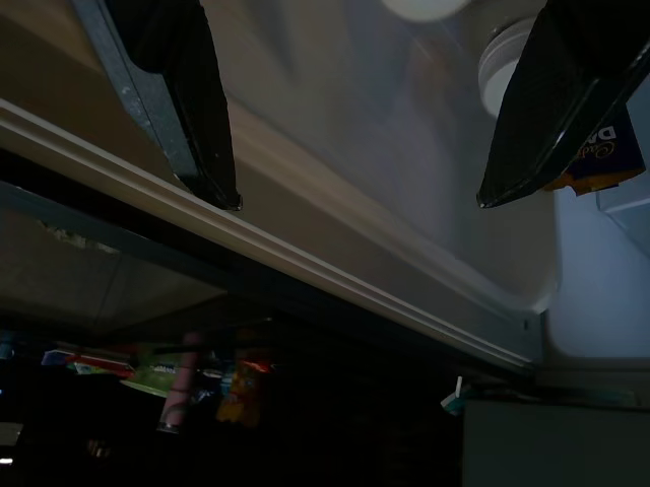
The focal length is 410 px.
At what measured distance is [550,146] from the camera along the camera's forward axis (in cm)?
7.9

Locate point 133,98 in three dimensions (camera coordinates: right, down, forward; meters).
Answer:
(-0.032, -0.024, 0.069)

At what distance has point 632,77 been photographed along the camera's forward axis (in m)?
0.07

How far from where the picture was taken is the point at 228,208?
0.352 ft

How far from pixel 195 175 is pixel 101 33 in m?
0.03

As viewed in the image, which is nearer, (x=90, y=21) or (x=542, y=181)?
(x=90, y=21)

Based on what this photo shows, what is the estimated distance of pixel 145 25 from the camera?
64 millimetres

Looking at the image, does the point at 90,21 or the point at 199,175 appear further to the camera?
the point at 199,175

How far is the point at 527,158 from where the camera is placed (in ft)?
0.29

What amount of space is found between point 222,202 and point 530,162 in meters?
0.07

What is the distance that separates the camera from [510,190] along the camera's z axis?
0.10m

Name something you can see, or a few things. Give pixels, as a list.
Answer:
- white cap (500, 76)
- packet (599, 151)

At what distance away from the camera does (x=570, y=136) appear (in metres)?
0.08

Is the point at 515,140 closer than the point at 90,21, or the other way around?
the point at 90,21

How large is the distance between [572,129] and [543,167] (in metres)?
0.01

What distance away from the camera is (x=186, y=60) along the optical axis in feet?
0.23

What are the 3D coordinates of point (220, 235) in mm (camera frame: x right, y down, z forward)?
(-49, -1, 194)
